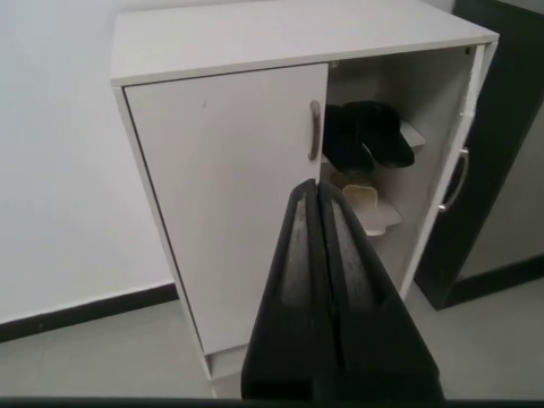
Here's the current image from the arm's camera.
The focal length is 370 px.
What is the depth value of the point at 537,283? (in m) 1.088m.
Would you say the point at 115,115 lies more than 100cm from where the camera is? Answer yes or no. No.
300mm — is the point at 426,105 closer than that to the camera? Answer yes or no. No.
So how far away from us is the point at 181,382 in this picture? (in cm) 89.7cm.
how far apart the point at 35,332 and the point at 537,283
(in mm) 1422mm.
